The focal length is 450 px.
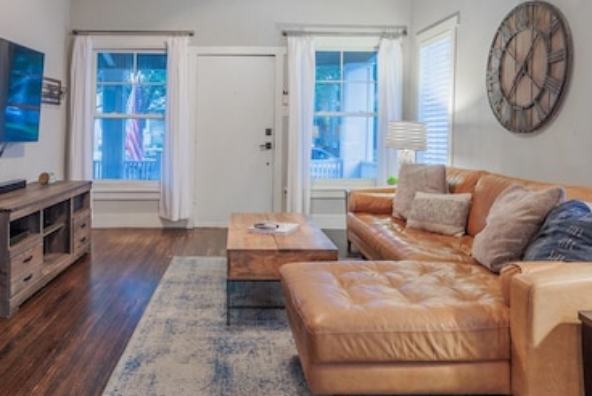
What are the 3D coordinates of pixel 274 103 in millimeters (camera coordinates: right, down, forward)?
(-274, -1110, 5138)

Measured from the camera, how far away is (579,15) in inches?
109

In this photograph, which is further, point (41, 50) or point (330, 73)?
point (330, 73)

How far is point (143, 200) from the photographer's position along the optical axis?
5.04 m

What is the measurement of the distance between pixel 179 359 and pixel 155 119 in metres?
3.42

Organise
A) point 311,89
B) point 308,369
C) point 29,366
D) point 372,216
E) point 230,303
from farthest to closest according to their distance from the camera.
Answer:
1. point 311,89
2. point 372,216
3. point 230,303
4. point 29,366
5. point 308,369

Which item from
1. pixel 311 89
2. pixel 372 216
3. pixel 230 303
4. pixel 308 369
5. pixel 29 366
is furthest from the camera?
pixel 311 89

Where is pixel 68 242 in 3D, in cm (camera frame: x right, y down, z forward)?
(-191, 37, 355)

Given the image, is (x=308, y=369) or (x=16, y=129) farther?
(x=16, y=129)

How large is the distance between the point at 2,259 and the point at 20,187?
3.54ft

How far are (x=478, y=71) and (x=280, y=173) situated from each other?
2.31m

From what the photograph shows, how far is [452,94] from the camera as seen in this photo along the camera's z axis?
171 inches

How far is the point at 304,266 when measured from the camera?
91.1 inches

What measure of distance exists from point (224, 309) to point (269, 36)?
3.32 metres

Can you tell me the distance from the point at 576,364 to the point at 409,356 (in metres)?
0.54

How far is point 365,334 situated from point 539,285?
603mm

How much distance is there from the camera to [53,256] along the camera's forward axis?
342 centimetres

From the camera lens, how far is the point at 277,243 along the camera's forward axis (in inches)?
108

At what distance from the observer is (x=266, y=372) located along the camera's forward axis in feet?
7.26

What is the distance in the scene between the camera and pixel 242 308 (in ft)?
9.69

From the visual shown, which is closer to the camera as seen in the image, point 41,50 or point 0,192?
point 0,192

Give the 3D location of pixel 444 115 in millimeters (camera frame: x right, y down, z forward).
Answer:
(1410, -835, 4572)

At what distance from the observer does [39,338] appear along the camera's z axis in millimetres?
2364
